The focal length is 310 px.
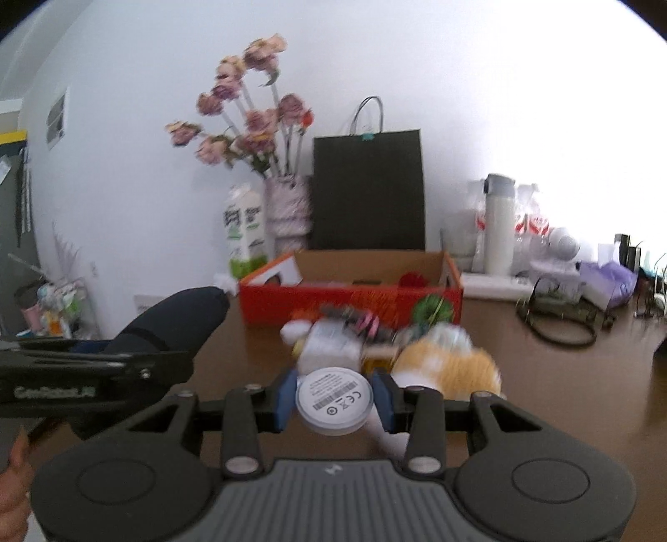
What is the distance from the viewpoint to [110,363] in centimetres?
9.7

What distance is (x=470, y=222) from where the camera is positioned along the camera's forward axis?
666 millimetres

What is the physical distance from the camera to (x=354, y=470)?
55 mm

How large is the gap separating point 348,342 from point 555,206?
0.644 meters

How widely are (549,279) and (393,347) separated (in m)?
0.376

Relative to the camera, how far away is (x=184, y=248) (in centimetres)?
101.3

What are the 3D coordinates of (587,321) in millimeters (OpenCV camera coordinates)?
(425, 37, 396)

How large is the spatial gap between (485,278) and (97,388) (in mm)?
602

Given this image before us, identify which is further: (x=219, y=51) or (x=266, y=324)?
(x=219, y=51)

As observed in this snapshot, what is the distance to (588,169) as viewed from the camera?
0.527 metres

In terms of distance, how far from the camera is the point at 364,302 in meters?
0.417

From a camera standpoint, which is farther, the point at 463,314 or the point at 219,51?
the point at 219,51

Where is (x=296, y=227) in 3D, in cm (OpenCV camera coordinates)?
(-9.5, -17.4, 72.3)

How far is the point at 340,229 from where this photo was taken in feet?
2.255

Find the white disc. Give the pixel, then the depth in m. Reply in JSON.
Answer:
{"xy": [334, 398], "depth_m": 0.117}

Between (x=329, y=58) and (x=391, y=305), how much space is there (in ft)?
2.249

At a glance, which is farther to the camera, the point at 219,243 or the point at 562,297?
the point at 219,243

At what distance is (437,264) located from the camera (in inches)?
23.30
